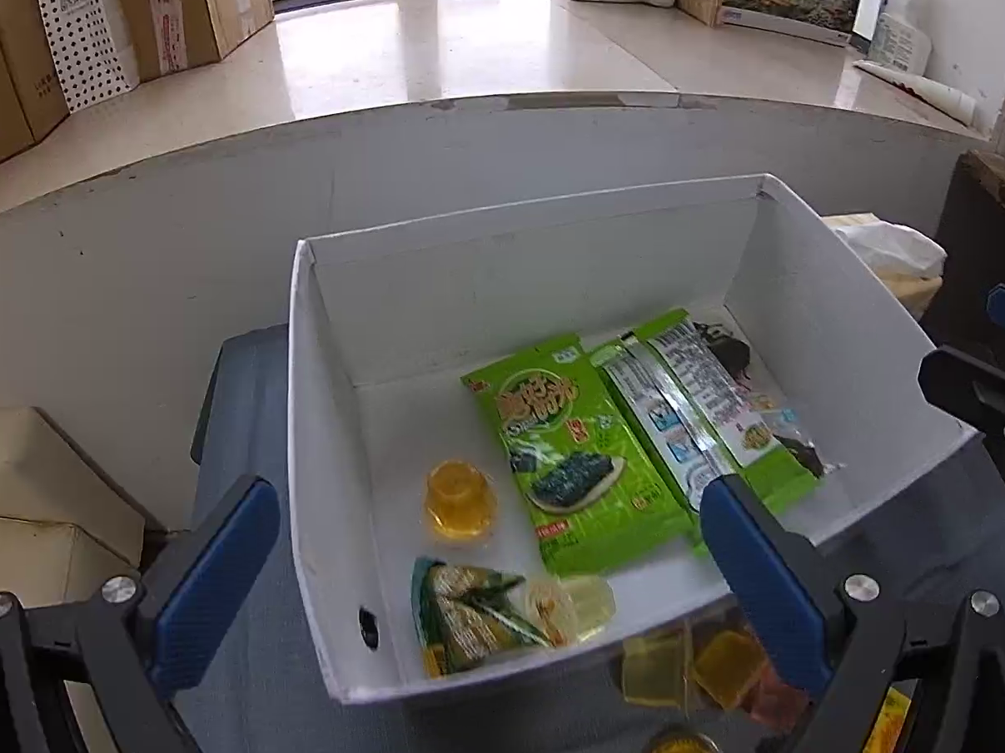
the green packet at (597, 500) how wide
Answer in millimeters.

70 millimeters.

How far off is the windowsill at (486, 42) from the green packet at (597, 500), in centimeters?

42.2 centimeters.

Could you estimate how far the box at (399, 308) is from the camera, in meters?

0.282 meters.

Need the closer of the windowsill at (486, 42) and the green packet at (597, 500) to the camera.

The green packet.

